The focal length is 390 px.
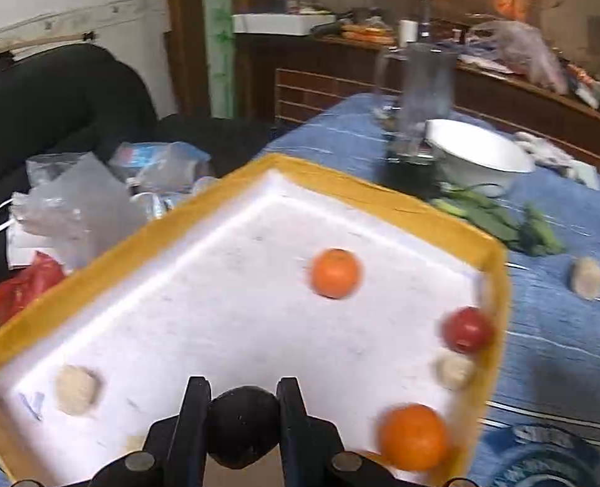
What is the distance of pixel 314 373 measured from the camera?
0.718 feet

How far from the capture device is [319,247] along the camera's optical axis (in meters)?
0.31

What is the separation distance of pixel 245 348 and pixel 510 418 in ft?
0.59

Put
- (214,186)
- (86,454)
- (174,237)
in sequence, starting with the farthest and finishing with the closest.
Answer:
(214,186), (174,237), (86,454)

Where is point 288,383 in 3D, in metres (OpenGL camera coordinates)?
(-0.003, -0.043, -0.114)

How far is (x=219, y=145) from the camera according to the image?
1.02 m

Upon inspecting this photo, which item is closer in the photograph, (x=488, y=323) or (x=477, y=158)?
(x=488, y=323)

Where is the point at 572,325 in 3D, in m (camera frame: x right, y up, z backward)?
(0.241, -0.061, -0.271)

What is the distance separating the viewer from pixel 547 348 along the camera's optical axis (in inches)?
9.84

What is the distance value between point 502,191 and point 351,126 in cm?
23.0

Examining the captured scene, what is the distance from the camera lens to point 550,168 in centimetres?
53.2

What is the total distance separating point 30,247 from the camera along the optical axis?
0.57 m

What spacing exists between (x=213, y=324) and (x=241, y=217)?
11.7 centimetres

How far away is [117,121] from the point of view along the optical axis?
0.97 metres

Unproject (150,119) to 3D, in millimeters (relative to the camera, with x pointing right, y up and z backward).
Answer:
(-453, 401, -1103)

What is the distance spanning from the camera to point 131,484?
2.38 inches

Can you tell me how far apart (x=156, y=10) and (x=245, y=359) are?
152.7 centimetres

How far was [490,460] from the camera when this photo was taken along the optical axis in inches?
7.07

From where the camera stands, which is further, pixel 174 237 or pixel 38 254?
pixel 38 254

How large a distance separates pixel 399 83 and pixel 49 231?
85.6cm

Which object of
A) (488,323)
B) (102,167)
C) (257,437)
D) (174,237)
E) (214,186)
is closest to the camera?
(257,437)

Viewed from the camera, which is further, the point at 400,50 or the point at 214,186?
the point at 400,50

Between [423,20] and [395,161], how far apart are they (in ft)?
2.70
